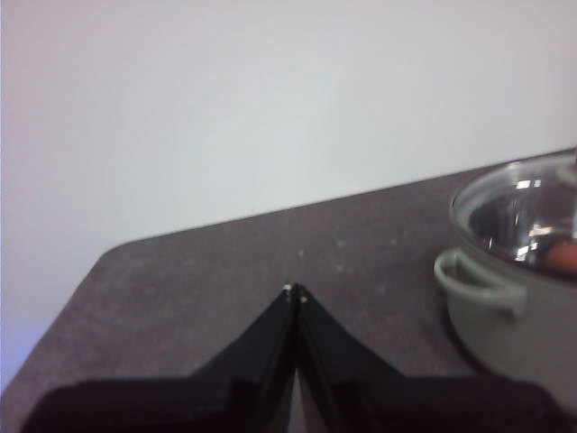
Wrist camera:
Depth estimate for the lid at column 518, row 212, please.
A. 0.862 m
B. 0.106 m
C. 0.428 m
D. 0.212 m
C.
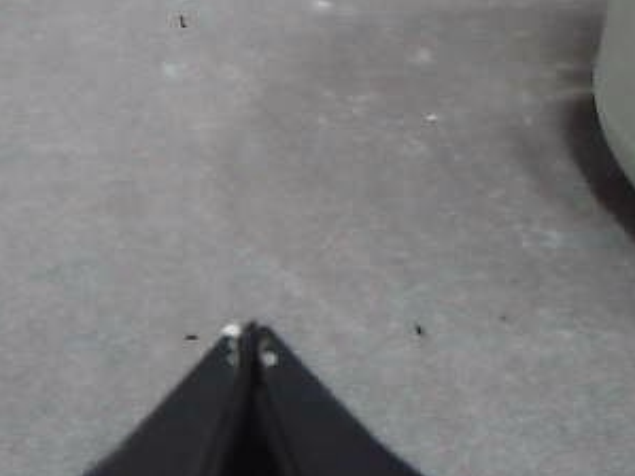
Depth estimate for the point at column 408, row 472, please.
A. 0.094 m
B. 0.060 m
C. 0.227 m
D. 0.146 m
A.
